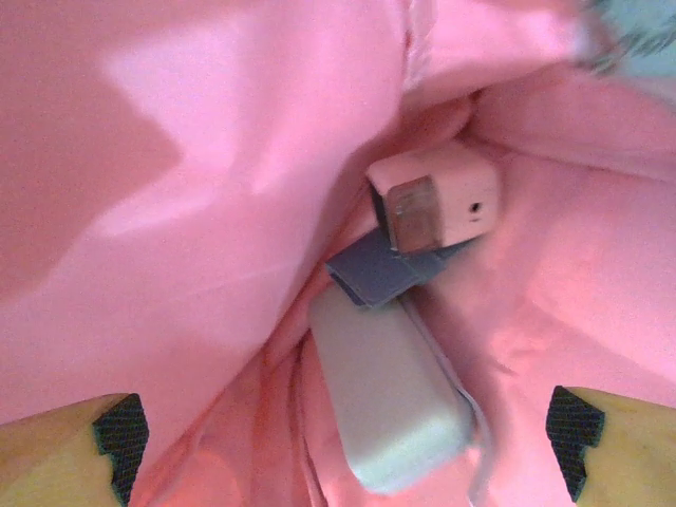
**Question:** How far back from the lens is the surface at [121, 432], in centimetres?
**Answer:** 8.5 centimetres

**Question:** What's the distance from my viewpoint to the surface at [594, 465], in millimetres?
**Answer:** 79 millimetres

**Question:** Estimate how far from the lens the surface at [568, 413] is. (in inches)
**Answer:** 3.4 inches

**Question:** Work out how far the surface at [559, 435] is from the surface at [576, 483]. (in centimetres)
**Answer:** 0.9 centimetres

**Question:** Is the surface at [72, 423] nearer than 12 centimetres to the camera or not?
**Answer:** yes

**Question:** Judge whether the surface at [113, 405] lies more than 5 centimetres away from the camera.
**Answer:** yes

